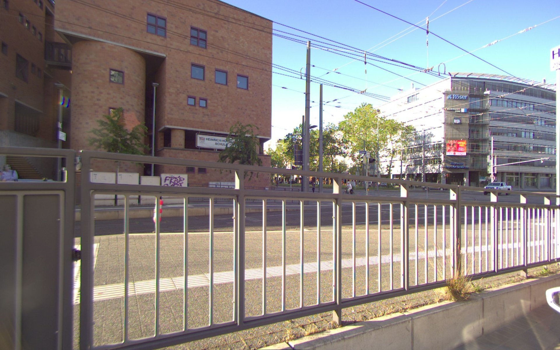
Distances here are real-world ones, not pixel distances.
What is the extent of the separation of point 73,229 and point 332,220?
7.66 m

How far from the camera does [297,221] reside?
31.1ft

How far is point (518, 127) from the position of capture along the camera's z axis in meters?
68.6

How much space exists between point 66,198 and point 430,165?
73.1 metres

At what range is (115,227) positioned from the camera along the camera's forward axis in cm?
795

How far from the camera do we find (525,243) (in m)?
5.70

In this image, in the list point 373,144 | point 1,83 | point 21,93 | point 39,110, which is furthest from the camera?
point 373,144

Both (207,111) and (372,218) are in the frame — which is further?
(207,111)

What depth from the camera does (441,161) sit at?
66.3m

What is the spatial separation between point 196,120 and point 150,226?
920 inches

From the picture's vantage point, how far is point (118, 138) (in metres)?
21.0

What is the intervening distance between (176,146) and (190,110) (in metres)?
3.96

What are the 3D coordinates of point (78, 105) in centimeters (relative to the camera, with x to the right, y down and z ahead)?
(-1769, -599, 2488)

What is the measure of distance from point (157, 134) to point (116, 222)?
23568mm

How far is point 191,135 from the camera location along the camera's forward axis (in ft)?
113

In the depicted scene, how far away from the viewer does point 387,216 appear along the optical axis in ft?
36.6

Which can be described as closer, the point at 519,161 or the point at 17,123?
the point at 17,123

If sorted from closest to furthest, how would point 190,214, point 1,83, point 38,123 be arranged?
point 190,214 < point 1,83 < point 38,123

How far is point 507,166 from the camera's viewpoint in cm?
6737

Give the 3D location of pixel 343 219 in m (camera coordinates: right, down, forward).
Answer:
(2.17, 1.43, 10.20)

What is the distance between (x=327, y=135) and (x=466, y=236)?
5732 centimetres

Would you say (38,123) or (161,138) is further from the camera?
(38,123)

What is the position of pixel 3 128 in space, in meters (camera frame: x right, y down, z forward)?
(-22.22, -3.71, 22.93)
